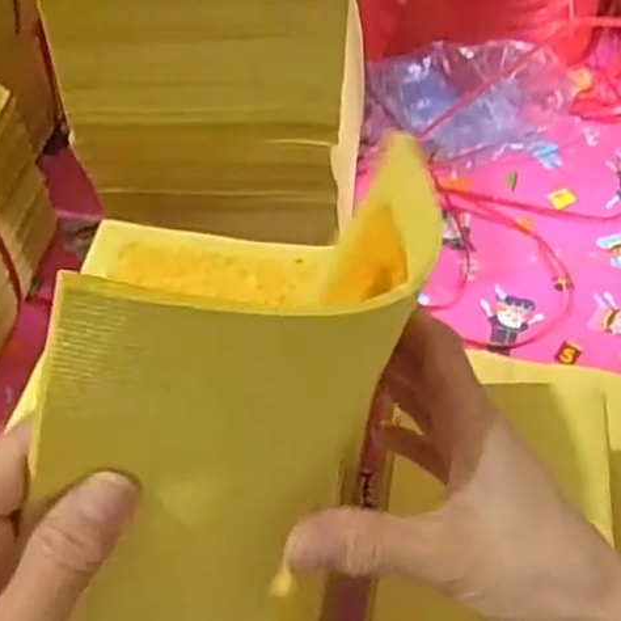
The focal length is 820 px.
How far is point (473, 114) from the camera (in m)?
0.694
